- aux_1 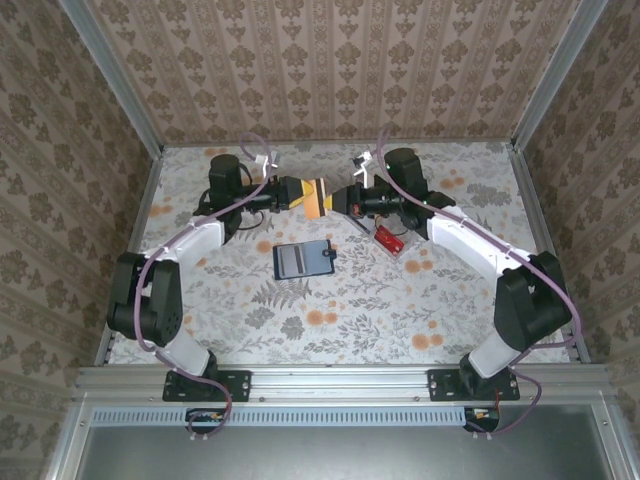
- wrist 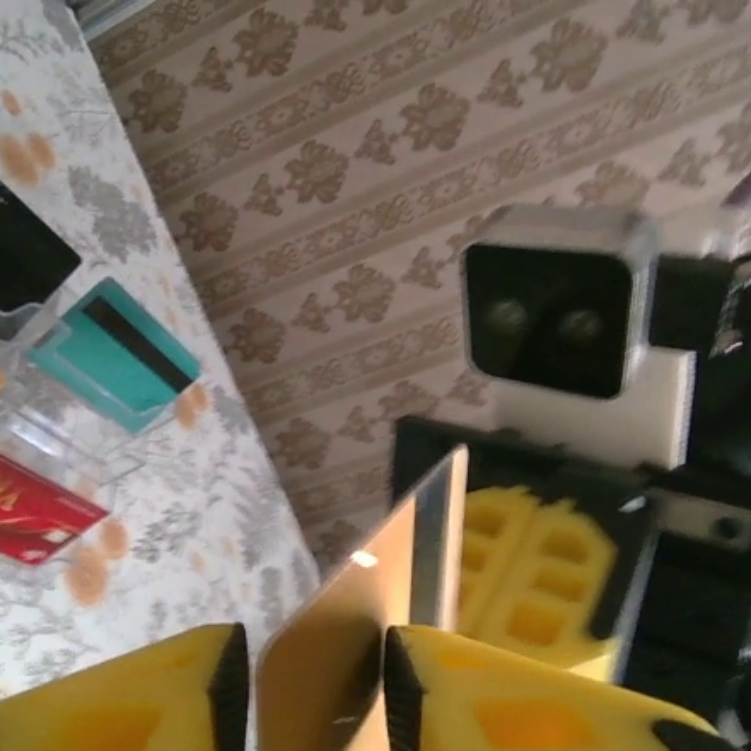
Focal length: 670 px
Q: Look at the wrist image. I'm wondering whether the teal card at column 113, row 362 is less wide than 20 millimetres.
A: no
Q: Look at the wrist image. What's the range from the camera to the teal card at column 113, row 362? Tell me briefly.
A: The teal card at column 113, row 362 has a depth from the camera of 350 millimetres.
